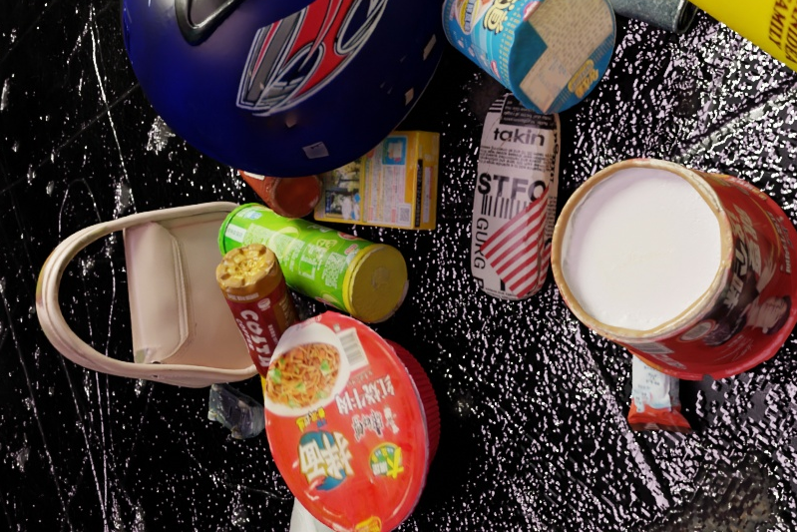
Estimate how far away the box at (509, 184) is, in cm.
71.5
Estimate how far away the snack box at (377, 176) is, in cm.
84.5
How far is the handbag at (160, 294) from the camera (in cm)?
93.2
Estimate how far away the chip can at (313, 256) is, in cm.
88.2
